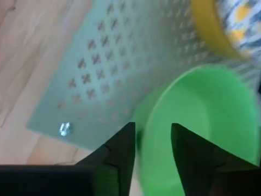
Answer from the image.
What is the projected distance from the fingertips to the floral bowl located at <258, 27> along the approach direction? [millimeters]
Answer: 50 millimeters
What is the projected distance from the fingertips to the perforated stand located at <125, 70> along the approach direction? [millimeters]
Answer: 43 millimeters
